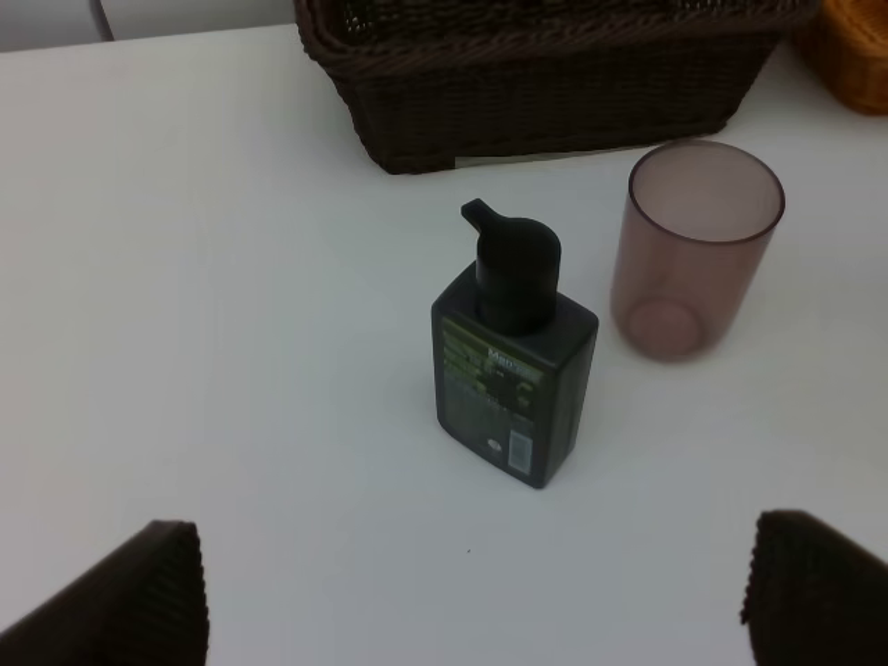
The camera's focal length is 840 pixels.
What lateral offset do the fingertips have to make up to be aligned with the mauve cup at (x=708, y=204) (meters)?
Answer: 0.122 m to the right, approximately.
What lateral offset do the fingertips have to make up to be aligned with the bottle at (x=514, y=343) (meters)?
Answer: 0.022 m to the right, approximately.
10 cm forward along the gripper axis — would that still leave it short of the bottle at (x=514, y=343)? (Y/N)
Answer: Y
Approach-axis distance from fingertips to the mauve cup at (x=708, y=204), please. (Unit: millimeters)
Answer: Estimated 297 mm.
